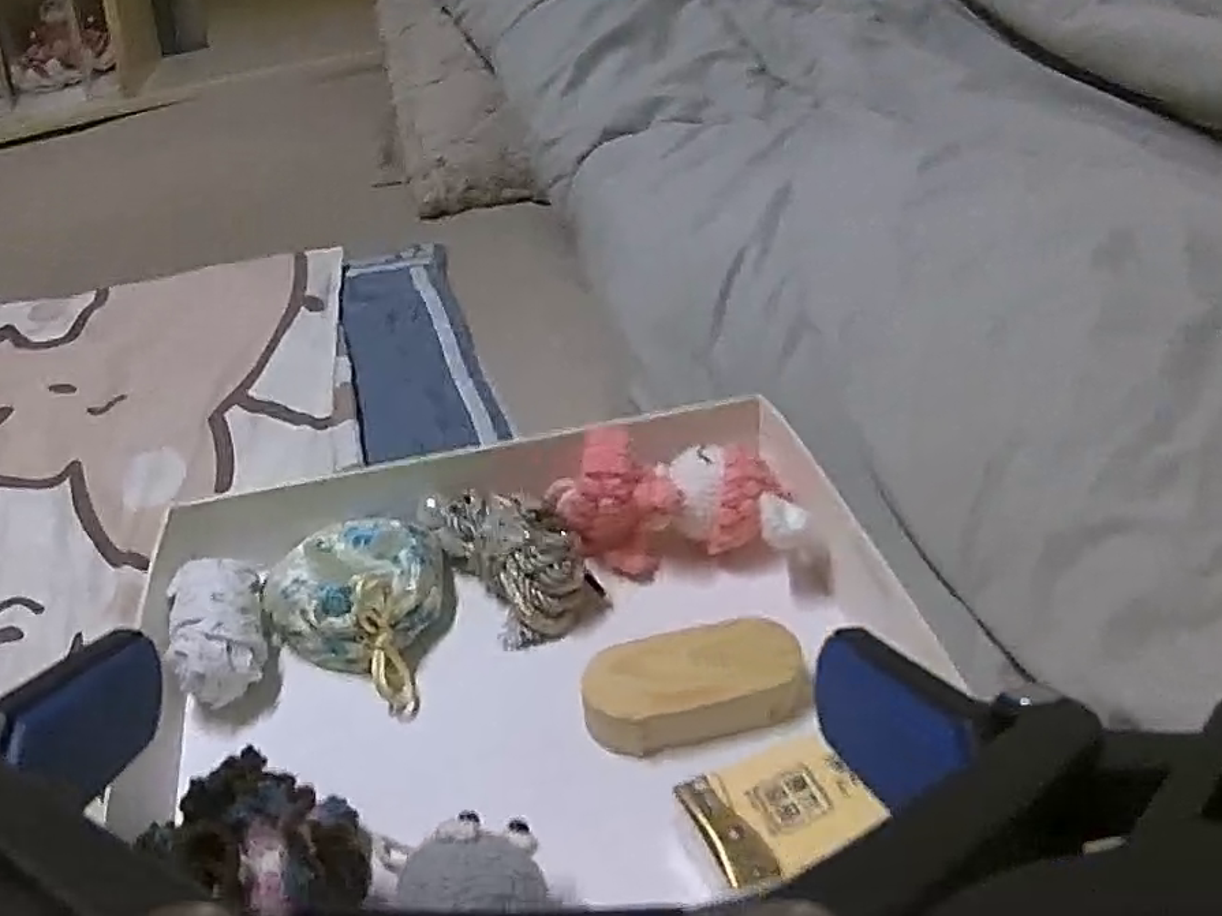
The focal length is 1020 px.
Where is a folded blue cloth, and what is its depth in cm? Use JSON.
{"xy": [408, 354], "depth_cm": 68.1}
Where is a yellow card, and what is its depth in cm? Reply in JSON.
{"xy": [789, 804], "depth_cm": 32.4}
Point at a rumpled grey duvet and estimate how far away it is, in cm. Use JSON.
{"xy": [1021, 150], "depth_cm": 53.4}
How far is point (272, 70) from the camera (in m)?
1.300
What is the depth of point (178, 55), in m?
1.441
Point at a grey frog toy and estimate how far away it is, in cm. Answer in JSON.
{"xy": [475, 860], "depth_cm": 29.8}
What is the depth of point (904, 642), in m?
0.378
